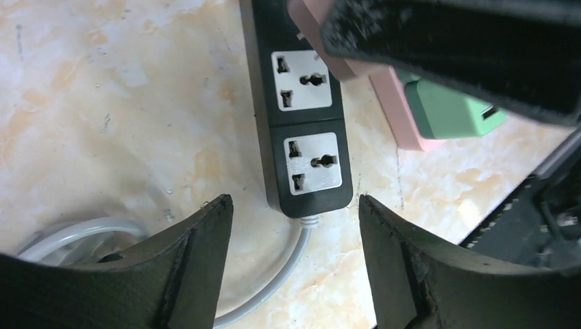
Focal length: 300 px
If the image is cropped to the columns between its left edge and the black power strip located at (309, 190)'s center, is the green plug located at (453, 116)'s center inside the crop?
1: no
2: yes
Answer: 1
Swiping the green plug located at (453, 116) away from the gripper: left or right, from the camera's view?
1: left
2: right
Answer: 2
